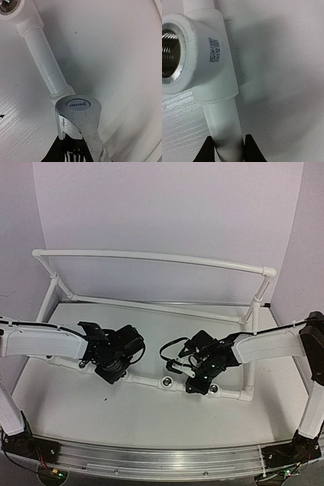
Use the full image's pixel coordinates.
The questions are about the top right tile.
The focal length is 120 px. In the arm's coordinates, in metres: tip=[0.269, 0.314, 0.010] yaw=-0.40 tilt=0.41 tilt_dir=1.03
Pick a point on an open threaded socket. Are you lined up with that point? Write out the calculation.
Open threaded socket: at (166, 54)
Where the gripper would land: (232, 139)
Offset right in the image ~ -0.038 m
Offset up in the image ~ 0.067 m
Image right, in the arm's axes = (cos(yaw), sin(yaw)) = (cos(-0.40), sin(-0.40)) = (0.921, -0.389)
Image up, in the arm's axes = (-sin(yaw), cos(yaw)) = (0.389, 0.921)
Move = offset right * image right + offset up * image up = -0.038 * (0.921, -0.389) + 0.067 * (0.389, 0.921) = (-0.009, 0.076) m
New position = tip + move = (0.269, 0.314) + (-0.009, 0.076) = (0.260, 0.390) m
Length of the move = sqrt((-0.009)**2 + 0.076**2) = 0.077 m
Lined up (within 0.02 m)? 0.077 >= 0.02, so no
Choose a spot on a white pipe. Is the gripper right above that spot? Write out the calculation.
White pipe: at (224, 124)
Where the gripper would land: (232, 139)
Offset right in the image ~ -0.006 m
Offset up in the image ~ 0.020 m
Image right, in the arm's axes = (cos(yaw), sin(yaw)) = (cos(-0.40), sin(-0.40)) = (0.921, -0.389)
Image up, in the arm's axes = (-sin(yaw), cos(yaw)) = (0.389, 0.921)
Move = offset right * image right + offset up * image up = -0.006 * (0.921, -0.389) + 0.020 * (0.389, 0.921) = (0.002, 0.021) m
New position = tip + move = (0.269, 0.314) + (0.002, 0.021) = (0.271, 0.335) m
Length of the move = sqrt(0.002**2 + 0.021**2) = 0.021 m
Lined up (within 0.02 m)? 0.021 >= 0.02, so no
